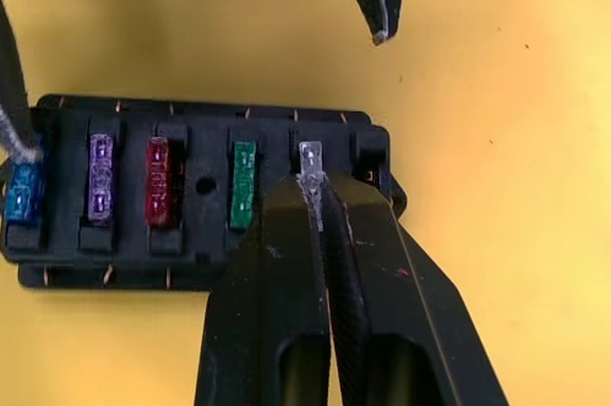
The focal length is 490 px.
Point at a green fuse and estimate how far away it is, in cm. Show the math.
Position in the image: (240, 186)
Opposite edges: (241, 230), (245, 141)
Span in the image = sqrt((245 - 241)^2 + (230 - 141)^2) = 89 px
Real span: about 2.2 cm
Distance = focal length * real span / span in the image = 490 * 2.2 / 89 = 12.1 cm
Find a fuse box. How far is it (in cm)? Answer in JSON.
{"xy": [198, 186], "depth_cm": 12.0}
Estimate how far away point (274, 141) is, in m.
0.122
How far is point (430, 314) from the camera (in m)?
0.063
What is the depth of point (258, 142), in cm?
12.1
